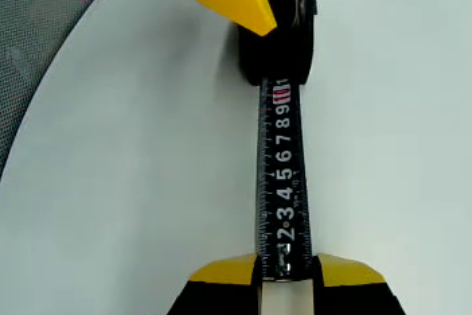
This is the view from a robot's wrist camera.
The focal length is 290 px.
From this photo, how wide is the black tape measure at (284, 241), in mm? 21
Tell me how far into the scene the black tape measure at (284, 241) sits, measured from the camera. Answer in mm. 111
